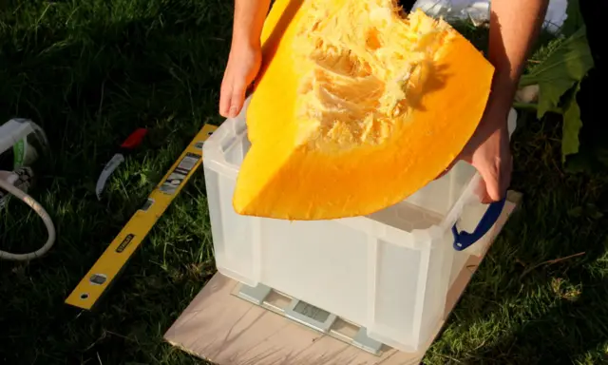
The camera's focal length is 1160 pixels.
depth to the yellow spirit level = 247 cm
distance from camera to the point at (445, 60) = 197 cm
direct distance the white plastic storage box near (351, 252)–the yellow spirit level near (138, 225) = 56 cm
